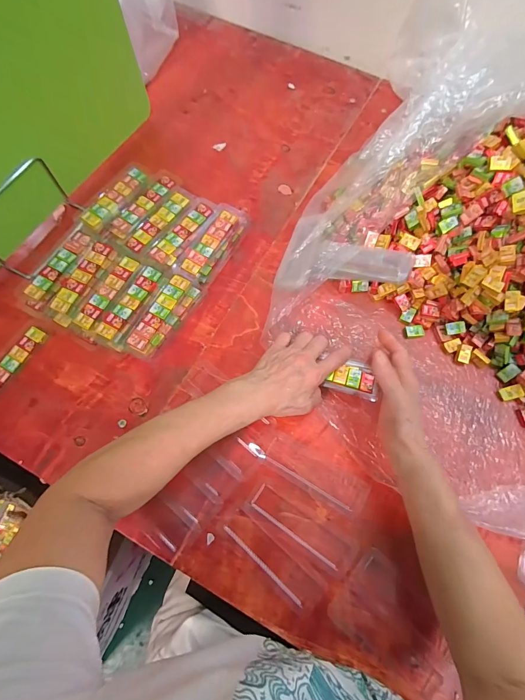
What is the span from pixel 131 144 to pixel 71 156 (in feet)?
0.369

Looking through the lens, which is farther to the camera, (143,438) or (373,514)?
(373,514)

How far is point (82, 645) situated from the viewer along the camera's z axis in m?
0.199

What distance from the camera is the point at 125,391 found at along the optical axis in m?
0.455

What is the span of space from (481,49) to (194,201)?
42.2cm

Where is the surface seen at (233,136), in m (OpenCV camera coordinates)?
(-0.054, -0.392, 0.642)

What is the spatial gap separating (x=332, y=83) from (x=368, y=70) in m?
0.087

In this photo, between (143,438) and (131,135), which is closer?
(143,438)

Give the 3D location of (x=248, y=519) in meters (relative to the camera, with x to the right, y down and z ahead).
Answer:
(-0.017, 0.206, 0.384)

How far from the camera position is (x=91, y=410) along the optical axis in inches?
17.41

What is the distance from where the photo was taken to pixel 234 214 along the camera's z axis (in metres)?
0.523

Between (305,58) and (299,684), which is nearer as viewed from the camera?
(299,684)

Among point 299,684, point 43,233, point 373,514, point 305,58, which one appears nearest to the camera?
point 299,684

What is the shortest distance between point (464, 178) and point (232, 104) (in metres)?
0.460

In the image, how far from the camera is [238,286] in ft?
1.706

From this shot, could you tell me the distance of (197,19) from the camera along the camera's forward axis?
77.5 cm

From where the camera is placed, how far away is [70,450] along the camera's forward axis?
430mm

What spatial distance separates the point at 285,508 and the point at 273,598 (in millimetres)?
96

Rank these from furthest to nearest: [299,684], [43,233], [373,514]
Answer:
1. [43,233]
2. [373,514]
3. [299,684]

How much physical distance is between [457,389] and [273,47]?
0.781 m

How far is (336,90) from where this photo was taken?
682 mm

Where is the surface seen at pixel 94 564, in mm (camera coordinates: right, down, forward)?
(-141, 181, 266)

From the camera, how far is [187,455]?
338 millimetres
